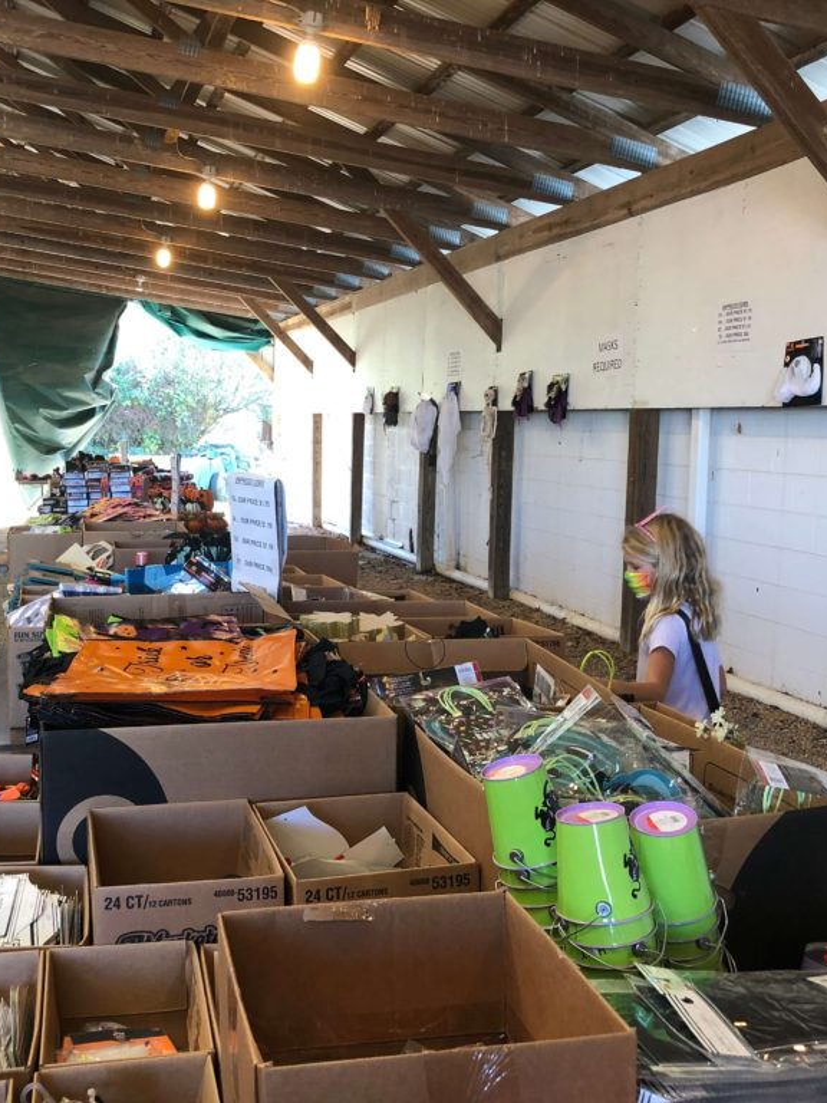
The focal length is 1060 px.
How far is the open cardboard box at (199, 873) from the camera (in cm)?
191.3
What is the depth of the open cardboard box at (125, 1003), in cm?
163.4
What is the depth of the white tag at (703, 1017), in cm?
107.0
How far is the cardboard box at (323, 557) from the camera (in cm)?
546.1
